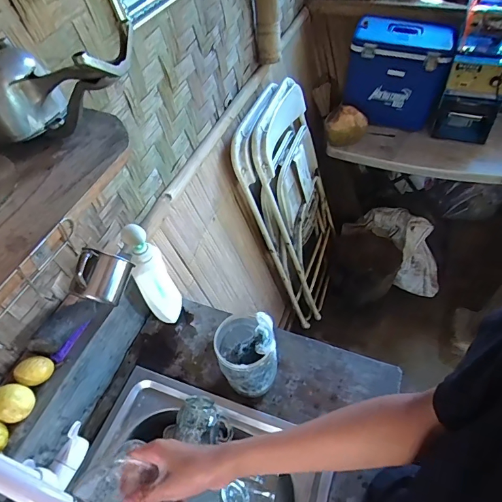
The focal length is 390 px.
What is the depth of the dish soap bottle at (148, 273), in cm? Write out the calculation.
Opposite edges: (126, 224), (174, 323)
Actual size ≈ 21.1 cm
Size in the image = sqrt((174 - 126)^2 + (323 - 224)^2) = 110 px
Distance = focal length * actual size / size in the image = 390 * 21.1 / 110 = 74.8 cm
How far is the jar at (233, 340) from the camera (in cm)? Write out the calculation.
Opposite edges: (245, 314), (245, 396)
Actual size ≈ 14.5 cm
Size in the image = 396 - 314 = 82 px
Distance = focal length * actual size / size in the image = 390 * 14.5 / 82 = 69.0 cm
